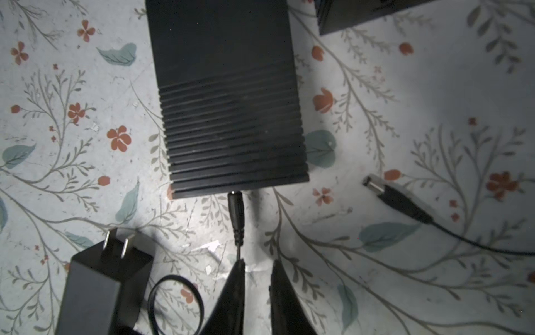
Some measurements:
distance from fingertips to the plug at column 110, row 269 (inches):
3.2
